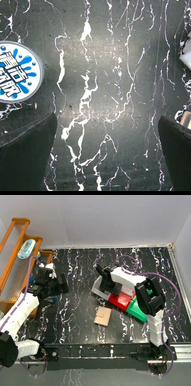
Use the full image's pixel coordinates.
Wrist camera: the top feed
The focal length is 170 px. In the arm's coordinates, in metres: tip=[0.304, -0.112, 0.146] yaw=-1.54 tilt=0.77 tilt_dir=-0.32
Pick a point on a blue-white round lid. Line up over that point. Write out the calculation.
Blue-white round lid: at (8, 72)
Where the gripper would land: (81, 95)
Offset right in the picture ≈ -0.085 m
Offset up in the picture ≈ 0.038 m
Picture right, in the arm's axes = (cos(yaw), sin(yaw)) = (cos(-1.54), sin(-1.54)) = (0.031, -1.000)
Picture up, in the arm's axes = (-sin(yaw), cos(yaw)) = (1.000, 0.031)
Move = offset right * picture right + offset up * picture up = -0.085 * (0.031, -1.000) + 0.038 * (1.000, 0.031) = (0.035, 0.086) m
New position = tip + move = (0.304, -0.112) + (0.035, 0.086) = (0.339, -0.026) m
Distance to move = sqrt(0.035^2 + 0.086^2) = 0.093 m
Lined up to begin with (within 0.02 m)? 0.093 >= 0.02, so no
